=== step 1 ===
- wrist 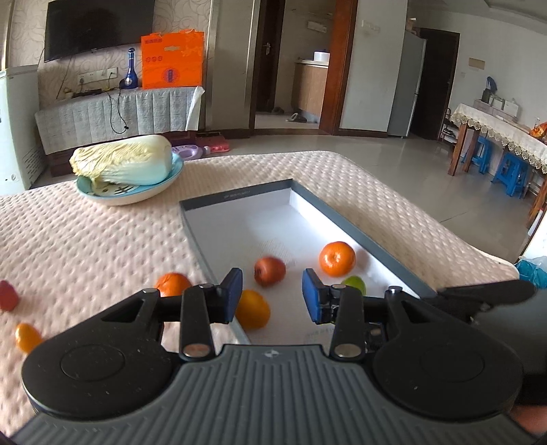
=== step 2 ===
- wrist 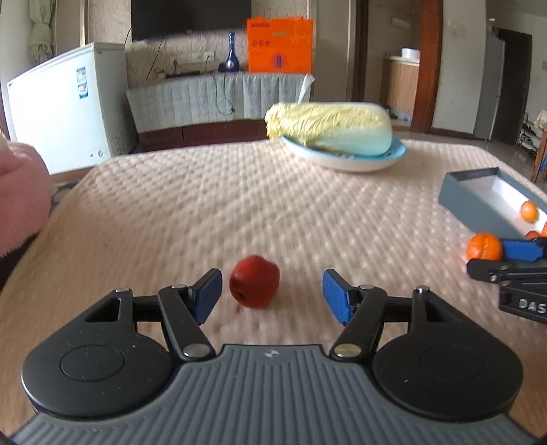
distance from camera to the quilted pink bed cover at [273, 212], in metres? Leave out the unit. 0.27
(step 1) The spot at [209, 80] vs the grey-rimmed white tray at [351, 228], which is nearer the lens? grey-rimmed white tray at [351, 228]
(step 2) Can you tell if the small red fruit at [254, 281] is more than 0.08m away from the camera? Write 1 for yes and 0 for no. 1
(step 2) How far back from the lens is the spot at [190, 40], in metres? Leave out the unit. 1.56
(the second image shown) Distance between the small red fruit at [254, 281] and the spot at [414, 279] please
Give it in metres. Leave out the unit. 0.13
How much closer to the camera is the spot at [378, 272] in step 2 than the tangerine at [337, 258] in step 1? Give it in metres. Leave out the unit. 0.06
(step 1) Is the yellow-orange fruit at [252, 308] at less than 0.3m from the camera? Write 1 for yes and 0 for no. 1
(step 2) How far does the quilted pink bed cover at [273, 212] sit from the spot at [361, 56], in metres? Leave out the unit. 3.55
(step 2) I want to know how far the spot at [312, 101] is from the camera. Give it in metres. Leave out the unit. 1.96
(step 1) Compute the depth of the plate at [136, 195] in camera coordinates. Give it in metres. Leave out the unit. 0.34
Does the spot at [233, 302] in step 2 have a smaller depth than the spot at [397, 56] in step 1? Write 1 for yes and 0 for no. 1
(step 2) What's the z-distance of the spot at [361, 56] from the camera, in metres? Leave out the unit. 2.83
